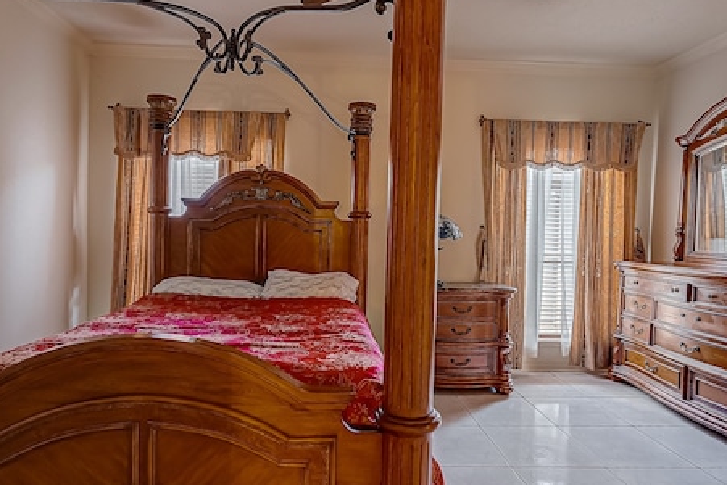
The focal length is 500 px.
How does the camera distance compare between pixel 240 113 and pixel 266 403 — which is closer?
pixel 266 403

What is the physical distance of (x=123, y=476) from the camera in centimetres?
132

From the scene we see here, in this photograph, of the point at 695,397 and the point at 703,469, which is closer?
the point at 703,469

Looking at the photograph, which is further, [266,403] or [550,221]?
[550,221]

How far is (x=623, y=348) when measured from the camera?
14.1 ft

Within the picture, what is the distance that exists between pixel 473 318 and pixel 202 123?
2.74 meters

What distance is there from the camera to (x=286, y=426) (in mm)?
1338

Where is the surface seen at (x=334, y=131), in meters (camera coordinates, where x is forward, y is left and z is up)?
(4.36, 0.26, 0.97)

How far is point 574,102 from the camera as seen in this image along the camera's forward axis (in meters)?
4.62

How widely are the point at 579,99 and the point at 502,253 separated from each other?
5.18 feet

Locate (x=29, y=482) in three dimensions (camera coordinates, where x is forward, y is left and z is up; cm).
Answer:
(129, 89, -64)

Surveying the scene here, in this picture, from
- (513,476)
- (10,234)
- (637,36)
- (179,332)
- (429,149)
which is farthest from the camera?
(637,36)

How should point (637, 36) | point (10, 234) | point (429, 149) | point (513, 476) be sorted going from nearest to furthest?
1. point (429, 149)
2. point (513, 476)
3. point (10, 234)
4. point (637, 36)

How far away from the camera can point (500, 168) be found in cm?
447

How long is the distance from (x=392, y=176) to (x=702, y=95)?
4103mm

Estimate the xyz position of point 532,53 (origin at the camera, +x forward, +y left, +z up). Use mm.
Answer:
(4303, -1420, 1589)

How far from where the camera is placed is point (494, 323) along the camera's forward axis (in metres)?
4.08

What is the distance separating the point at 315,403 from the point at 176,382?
1.25 ft

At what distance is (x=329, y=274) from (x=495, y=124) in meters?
2.09

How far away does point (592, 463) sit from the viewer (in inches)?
111

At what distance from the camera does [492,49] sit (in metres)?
4.19

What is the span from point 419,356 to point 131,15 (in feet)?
11.4

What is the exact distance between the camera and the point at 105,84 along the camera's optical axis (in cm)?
416
